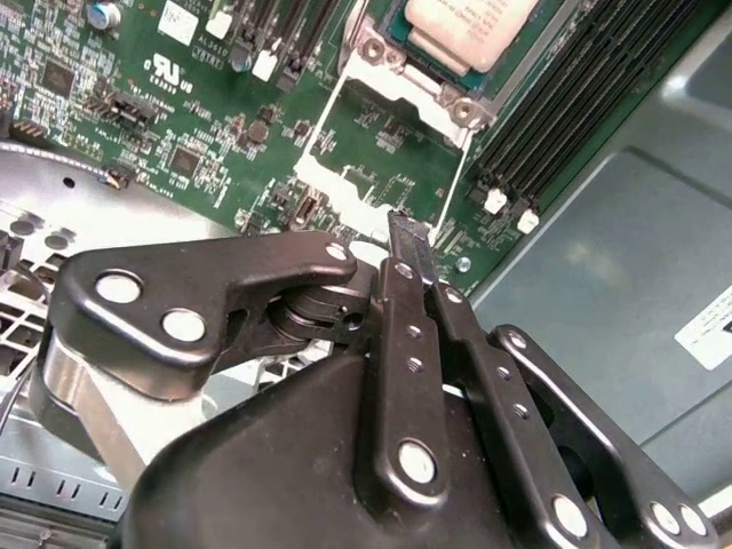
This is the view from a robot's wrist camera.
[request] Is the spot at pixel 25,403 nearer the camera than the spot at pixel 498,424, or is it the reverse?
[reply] The spot at pixel 498,424.
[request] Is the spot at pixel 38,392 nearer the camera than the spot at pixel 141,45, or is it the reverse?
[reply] The spot at pixel 38,392.
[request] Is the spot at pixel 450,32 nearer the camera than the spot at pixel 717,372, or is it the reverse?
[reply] The spot at pixel 717,372.
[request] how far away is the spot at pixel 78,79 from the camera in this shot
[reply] Roughly 0.189 meters.
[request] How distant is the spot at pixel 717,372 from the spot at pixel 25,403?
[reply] Roughly 0.241 meters.
